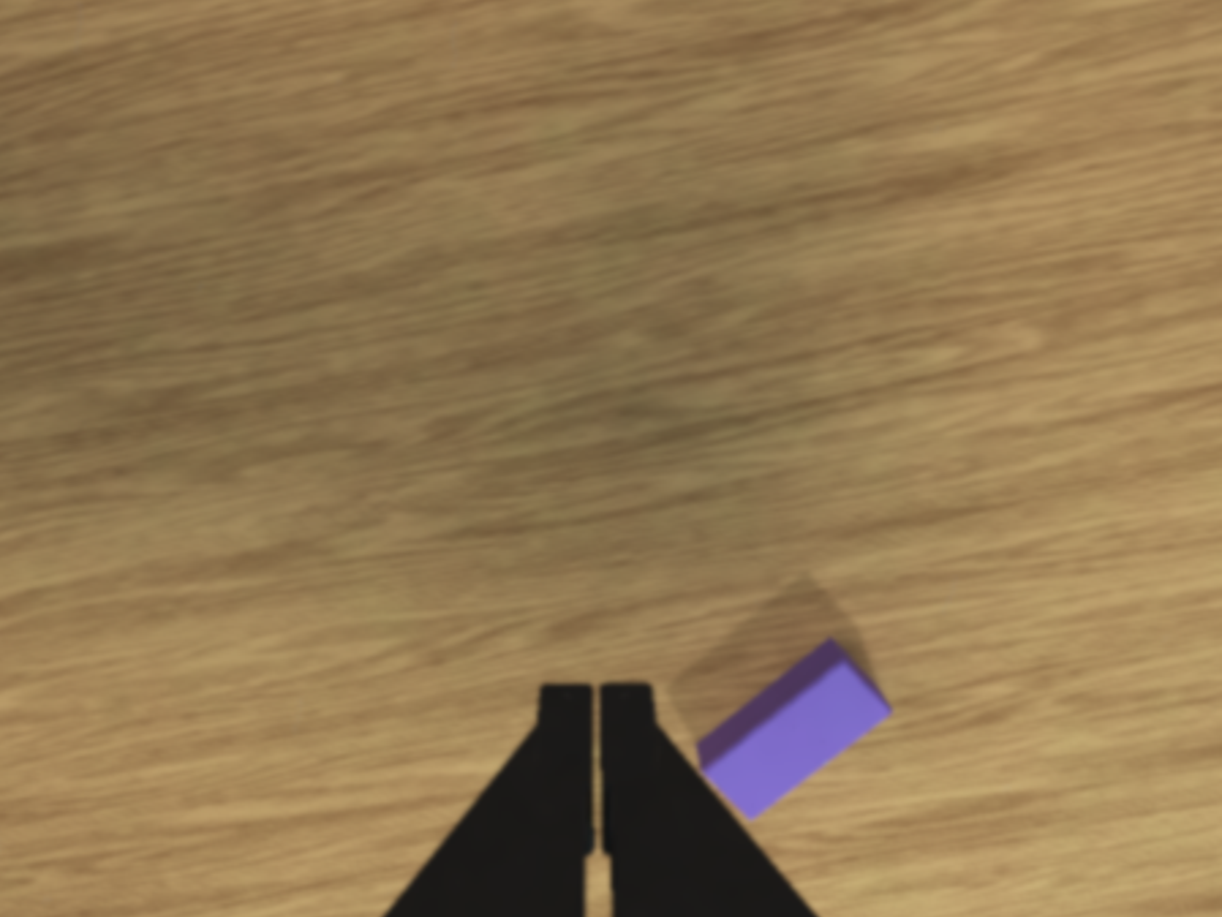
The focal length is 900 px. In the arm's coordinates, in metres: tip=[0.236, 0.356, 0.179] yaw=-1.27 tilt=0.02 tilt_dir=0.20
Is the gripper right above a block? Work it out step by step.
Block: at (790, 727)
Where the gripper would land: (592, 484)
Gap right in the picture ~ 0.067 m
Gap up in the picture ~ -0.081 m
Picture right, in the arm's axes = (cos(yaw), sin(yaw)) = (cos(-1.27), sin(-1.27)) = (0.296, -0.955)
Picture up, in the arm's axes = (-sin(yaw), cos(yaw)) = (0.955, 0.296)
Move = gap right * picture right + gap up * picture up = 0.067 * (0.296, -0.955) + (-0.081) * (0.955, 0.296) = (-0.058, -0.088) m
Target = tip + move = (0.236, 0.356) + (-0.058, -0.088) = (0.178, 0.268) m
Distance to move = sqrt((-0.058)**2 + (-0.088)**2) = 0.105 m
Lined up (within 0.02 m)? 0.105 >= 0.02, so no
